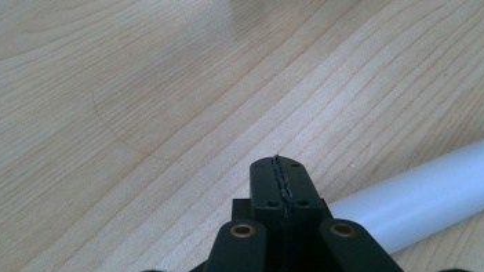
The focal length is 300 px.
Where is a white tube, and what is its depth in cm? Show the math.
Position in the image: (410, 206)
Edge pixels: (430, 162), (456, 223)
Apparent size = √((456 - 430)² + (223 - 162)²) = 66 px
Real size ≈ 2.5 cm
Depth = focal length · real size / apparent size = 300 · 2.5 / 66 = 11.4 cm
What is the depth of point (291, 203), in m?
0.079
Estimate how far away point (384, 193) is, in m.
0.114
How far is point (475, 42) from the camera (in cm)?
15.3
